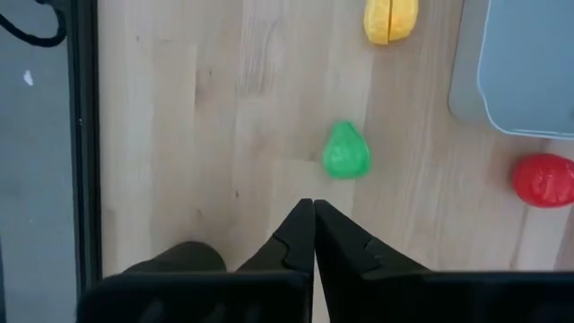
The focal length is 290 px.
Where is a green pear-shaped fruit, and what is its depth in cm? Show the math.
Location: (345, 152)
Edges: (324, 149), (369, 149)
Apparent size = 369 - 324 = 45 px
Physical size ~ 4.3 cm
Depth = focal length * physical size / apparent size = 290 * 4.3 / 45 = 27.7 cm
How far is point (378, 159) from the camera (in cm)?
31.8
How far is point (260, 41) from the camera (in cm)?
30.5
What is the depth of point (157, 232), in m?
0.352
